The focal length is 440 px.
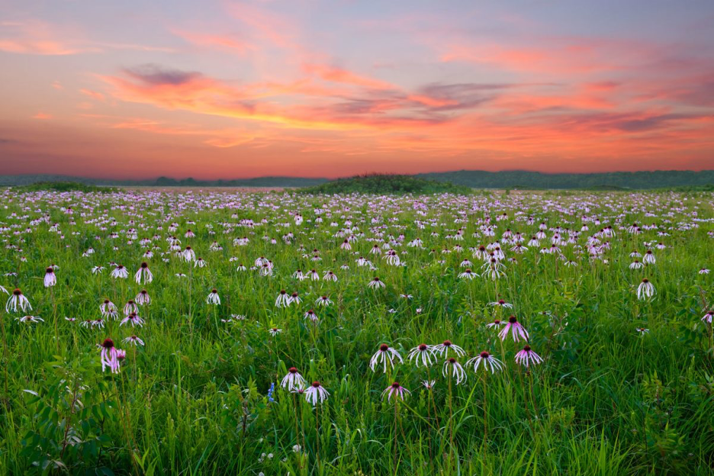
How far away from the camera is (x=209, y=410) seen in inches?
119

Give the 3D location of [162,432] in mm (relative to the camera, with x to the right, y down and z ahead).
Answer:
(-1244, 1249, 2793)

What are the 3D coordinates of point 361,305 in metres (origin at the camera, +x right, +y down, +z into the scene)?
(0.06, 0.78, 5.07)

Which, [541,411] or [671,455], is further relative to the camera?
[541,411]

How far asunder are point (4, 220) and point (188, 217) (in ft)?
15.1

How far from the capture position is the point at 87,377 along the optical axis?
2246mm

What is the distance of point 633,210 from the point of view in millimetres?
15477

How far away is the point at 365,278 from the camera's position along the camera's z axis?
6031mm

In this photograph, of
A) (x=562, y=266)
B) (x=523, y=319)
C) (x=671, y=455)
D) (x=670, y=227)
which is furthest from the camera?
(x=670, y=227)

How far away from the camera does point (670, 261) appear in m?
6.73

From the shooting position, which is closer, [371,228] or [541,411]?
[541,411]

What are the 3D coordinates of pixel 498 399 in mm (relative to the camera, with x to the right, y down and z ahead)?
(1001, 1141, 3084)

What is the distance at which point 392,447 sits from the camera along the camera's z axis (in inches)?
109

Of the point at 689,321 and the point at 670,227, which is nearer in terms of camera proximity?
the point at 689,321

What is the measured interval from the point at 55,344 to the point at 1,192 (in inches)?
983

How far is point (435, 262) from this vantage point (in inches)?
218

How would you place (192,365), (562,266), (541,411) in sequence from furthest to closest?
1. (562,266)
2. (192,365)
3. (541,411)

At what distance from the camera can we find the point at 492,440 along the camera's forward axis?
275cm

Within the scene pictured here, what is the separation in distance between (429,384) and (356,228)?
7.75 meters

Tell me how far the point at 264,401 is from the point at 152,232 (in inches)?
365

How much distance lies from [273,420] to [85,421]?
1088 mm

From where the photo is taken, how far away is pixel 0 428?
9.12 feet

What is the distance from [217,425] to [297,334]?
1481mm
